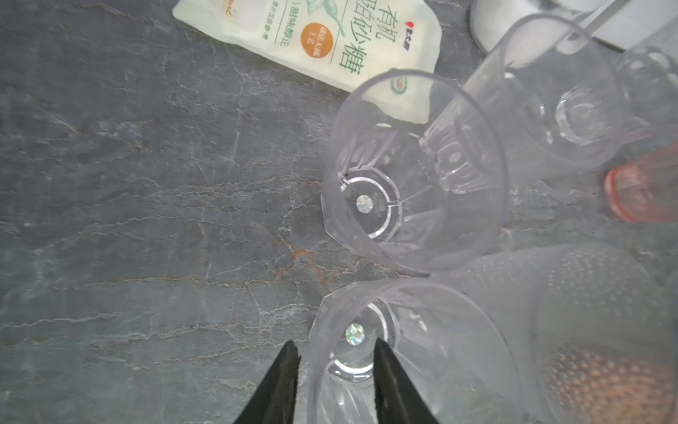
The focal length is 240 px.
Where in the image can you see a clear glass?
(421, 349)

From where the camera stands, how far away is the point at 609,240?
235 mm

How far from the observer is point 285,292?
0.543 ft

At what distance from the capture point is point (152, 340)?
0.145m

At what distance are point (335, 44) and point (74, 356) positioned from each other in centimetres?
25.9

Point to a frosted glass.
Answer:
(569, 293)

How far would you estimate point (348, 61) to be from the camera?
192 millimetres

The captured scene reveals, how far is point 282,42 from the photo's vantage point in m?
0.184

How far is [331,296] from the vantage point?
17.1cm

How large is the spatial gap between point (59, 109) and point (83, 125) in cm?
1.8

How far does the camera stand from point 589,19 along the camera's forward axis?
0.650 ft

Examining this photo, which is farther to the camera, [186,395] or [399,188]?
[399,188]

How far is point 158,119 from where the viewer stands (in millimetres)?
166

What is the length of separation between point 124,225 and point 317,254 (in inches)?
4.96

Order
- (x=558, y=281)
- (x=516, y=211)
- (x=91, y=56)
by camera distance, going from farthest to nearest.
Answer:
(x=516, y=211), (x=91, y=56), (x=558, y=281)

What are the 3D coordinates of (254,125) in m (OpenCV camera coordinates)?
(-0.062, -0.064, 0.179)

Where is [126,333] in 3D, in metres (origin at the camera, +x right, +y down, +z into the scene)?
(-0.127, 0.066, 0.143)

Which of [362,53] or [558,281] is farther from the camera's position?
[362,53]

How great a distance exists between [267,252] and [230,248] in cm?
2.5
